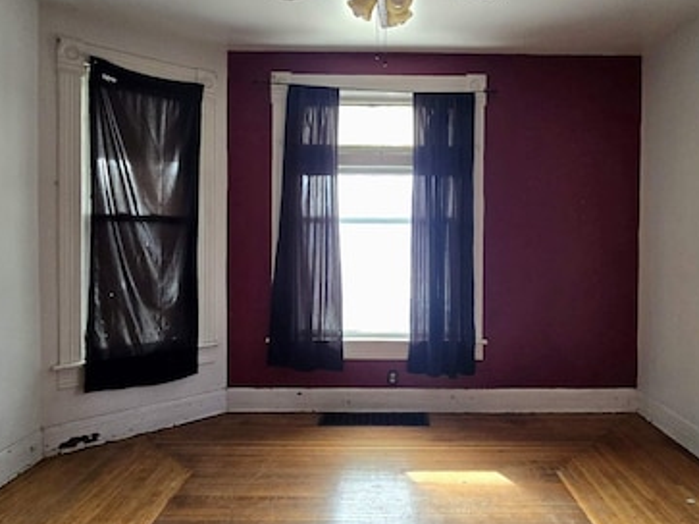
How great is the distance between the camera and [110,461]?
3348 millimetres

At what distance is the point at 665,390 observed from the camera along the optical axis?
359 cm

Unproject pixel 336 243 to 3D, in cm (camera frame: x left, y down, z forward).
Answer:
(9, -14, 399)

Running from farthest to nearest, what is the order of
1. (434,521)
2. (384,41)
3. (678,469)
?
(384,41)
(678,469)
(434,521)

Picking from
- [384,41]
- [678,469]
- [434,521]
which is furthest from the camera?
[384,41]

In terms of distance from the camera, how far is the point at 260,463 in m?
3.26

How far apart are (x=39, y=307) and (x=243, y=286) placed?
1.28 metres

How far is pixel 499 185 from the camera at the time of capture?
3.99 m

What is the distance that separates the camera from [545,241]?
3.99m

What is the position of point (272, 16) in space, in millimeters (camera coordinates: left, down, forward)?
(456, -1487, 3307)

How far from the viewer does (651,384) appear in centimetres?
377

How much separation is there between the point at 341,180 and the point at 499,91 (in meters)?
1.33

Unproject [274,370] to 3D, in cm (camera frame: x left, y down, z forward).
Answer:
(53, 79, 412)

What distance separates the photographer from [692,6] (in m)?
2.94

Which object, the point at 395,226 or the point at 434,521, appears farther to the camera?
the point at 395,226

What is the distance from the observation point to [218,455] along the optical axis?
338cm

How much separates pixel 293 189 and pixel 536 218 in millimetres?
1792

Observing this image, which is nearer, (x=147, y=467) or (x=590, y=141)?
(x=147, y=467)

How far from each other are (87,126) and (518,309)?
3.13m

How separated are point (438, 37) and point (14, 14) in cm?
246

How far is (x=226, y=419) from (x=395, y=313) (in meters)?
1.41

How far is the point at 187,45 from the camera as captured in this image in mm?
3787

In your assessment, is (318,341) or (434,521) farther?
(318,341)
